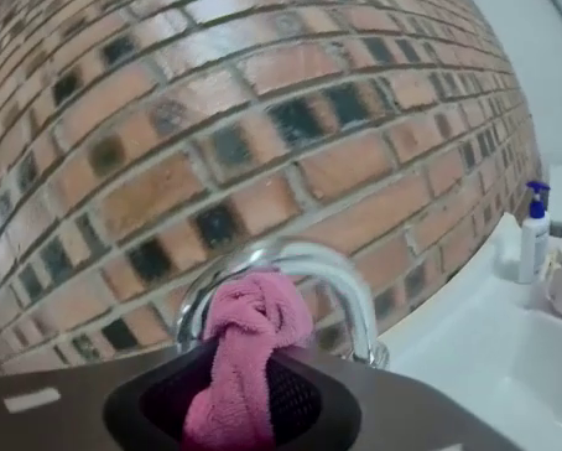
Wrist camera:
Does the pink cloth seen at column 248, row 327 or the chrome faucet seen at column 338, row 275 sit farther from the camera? chrome faucet
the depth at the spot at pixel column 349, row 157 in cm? 19.8
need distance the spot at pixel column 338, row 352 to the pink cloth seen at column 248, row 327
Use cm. 21.0
